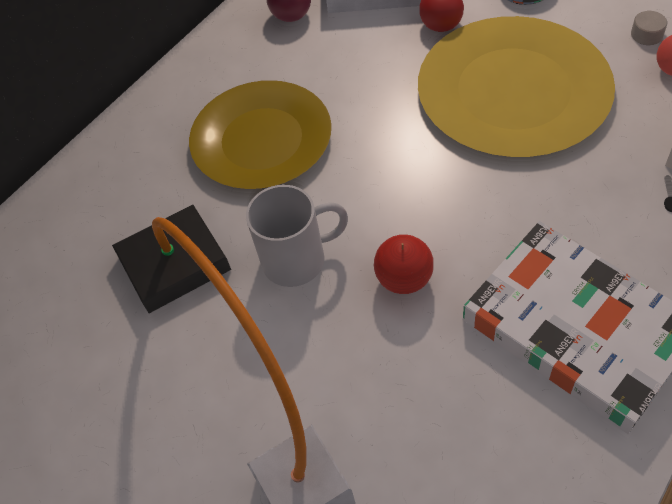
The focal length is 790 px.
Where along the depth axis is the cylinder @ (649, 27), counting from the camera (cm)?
Approx. 108.9 centimetres.
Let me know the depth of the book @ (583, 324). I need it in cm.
Approx. 84.3 centimetres.
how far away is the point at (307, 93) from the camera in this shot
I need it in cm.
Approx. 109.6 centimetres.
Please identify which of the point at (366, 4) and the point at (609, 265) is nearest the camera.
The point at (609, 265).
